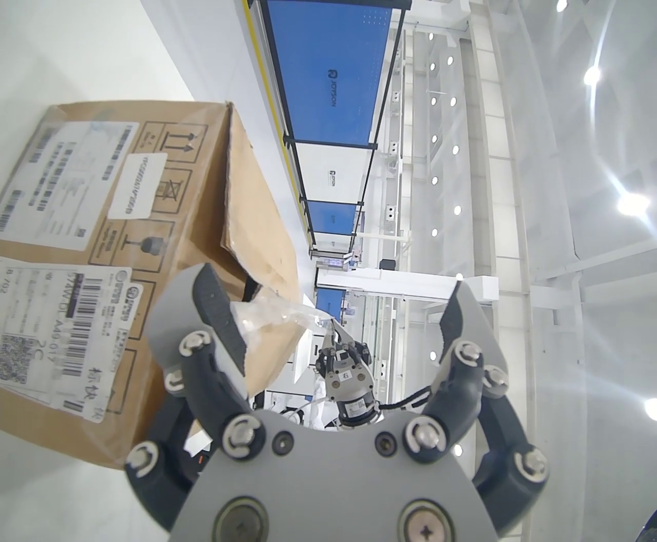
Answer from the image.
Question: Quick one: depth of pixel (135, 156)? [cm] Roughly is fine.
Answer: 16

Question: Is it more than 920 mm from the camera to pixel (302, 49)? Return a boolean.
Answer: true

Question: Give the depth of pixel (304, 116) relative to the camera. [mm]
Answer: 2630

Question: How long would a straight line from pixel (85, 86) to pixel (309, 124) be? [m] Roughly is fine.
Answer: 2.94

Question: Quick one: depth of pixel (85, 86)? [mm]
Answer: 209

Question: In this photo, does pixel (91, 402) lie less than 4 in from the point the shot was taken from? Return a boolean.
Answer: false

